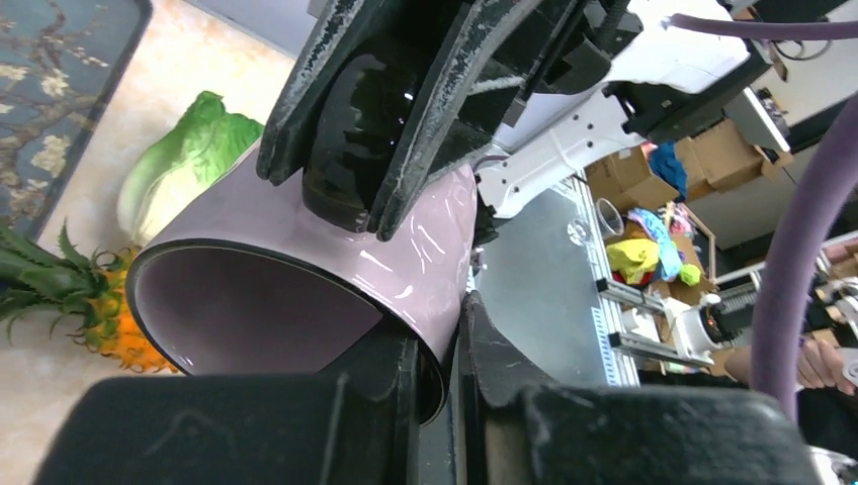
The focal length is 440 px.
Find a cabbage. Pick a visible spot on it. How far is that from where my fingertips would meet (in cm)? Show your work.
Where the fingertips would meet: at (436, 299), depth ≈ 14.9 cm
Cabbage: at (183, 164), depth ≈ 39.9 cm
Forward = object depth - fingertip depth = 39.9 - 14.9 = 25.0 cm
Right of the fingertips ≈ -23.2 cm
Down from the fingertips ≈ -9.1 cm
Straight-line distance = sqrt(forward^2 + right^2 + down^2) = sqrt(25.0^2 + (-23.2)^2 + (-9.1)^2) = 35.3 cm
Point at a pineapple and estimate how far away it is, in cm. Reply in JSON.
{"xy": [73, 283], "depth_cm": 32.0}
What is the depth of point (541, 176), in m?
0.521
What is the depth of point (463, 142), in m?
0.131
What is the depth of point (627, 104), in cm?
45.9
